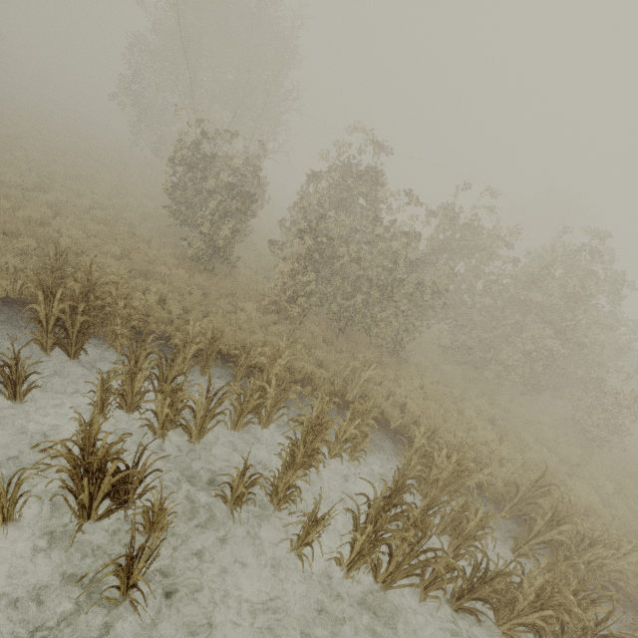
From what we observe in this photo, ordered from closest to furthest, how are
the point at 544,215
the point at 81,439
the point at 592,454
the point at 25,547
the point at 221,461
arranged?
the point at 25,547, the point at 81,439, the point at 221,461, the point at 592,454, the point at 544,215

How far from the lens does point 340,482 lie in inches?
271

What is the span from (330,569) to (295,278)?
26.7ft

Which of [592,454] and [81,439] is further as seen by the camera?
[592,454]

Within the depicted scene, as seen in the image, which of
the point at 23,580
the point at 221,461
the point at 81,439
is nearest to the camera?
the point at 23,580

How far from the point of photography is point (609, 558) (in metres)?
6.57

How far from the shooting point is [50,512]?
15.1 feet

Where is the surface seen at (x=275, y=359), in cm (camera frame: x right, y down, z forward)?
(-97, 91, 716)

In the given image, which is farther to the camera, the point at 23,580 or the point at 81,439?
the point at 81,439

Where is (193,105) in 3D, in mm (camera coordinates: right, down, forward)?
(-6005, -10264, 15312)

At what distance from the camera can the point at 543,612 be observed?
4789 mm

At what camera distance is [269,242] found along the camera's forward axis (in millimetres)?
13469

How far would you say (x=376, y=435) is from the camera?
28.0 ft

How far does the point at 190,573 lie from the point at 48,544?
1.95m

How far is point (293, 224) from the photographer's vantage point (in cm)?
1388

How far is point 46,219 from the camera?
1088 centimetres

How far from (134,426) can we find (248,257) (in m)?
10.1

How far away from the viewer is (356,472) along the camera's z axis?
7.27 metres

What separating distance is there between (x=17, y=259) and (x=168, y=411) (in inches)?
253

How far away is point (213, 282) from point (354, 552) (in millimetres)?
9662

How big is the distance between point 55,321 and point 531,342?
1510cm

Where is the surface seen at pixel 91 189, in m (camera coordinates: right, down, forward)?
(-10.98, -6.23, 15.38)

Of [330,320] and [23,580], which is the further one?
[330,320]
